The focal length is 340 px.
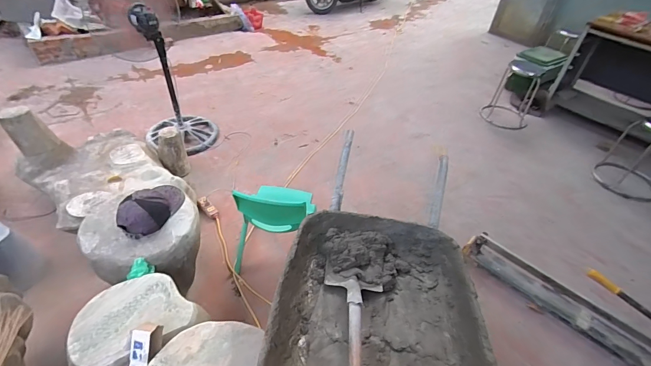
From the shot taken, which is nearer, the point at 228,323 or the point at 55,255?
the point at 228,323

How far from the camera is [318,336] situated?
957mm

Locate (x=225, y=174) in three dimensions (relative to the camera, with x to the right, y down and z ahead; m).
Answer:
(-0.644, -0.050, 2.176)

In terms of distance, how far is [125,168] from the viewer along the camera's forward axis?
5.939ft

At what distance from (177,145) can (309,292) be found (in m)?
1.369

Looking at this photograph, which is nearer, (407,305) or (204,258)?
(407,305)

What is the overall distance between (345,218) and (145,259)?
2.389 ft

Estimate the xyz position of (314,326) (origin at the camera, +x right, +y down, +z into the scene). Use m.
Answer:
(-0.032, 0.419, 0.979)

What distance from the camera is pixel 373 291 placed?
1.106m

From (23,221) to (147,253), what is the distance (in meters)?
1.057

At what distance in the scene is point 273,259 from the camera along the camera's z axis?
5.386 feet

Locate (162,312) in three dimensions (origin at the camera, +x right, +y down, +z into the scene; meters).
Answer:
(-0.518, 0.413, 1.066)

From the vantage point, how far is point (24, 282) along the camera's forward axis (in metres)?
1.436

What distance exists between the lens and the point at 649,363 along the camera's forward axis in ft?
4.906

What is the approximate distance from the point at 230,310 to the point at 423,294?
0.819 m

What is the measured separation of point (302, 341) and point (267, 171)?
4.833 feet

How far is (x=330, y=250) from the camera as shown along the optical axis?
1.170 metres

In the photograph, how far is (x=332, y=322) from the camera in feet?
3.255

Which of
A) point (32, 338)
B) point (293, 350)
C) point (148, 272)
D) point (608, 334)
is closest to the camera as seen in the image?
point (293, 350)

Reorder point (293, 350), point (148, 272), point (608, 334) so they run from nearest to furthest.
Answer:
point (293, 350) → point (148, 272) → point (608, 334)

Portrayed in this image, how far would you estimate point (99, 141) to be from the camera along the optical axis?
204.3cm

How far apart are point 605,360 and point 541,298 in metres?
0.315

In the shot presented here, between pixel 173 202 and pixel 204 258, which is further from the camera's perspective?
pixel 204 258
